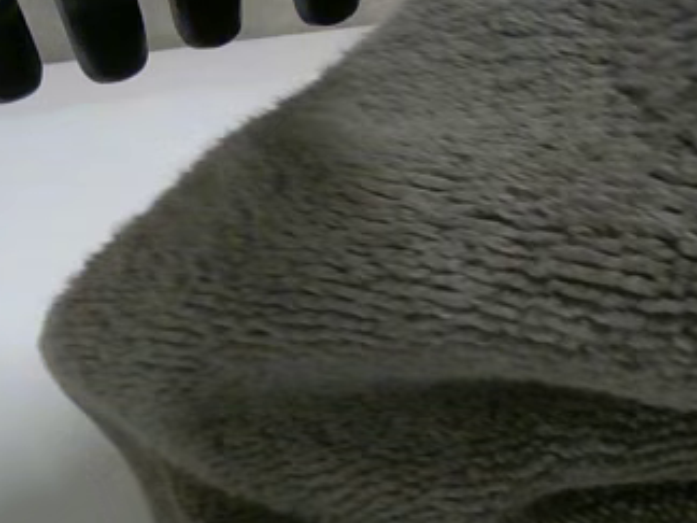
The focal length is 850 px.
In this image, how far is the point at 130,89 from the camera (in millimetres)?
649

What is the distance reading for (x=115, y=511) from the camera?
27.9 centimetres

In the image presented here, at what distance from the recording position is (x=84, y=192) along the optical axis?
492 millimetres

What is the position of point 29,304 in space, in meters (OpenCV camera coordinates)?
(-0.144, 0.020, 0.383)

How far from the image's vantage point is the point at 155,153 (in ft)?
1.785

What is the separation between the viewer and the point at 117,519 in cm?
27.6

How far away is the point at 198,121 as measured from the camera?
23.45 inches

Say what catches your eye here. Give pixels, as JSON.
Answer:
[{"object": "towel", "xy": [532, 354]}]

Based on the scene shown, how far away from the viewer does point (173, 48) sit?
75.2 cm

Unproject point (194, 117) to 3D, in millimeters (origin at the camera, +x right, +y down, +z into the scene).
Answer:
(-108, -101, 604)

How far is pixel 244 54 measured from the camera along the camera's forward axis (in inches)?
29.16
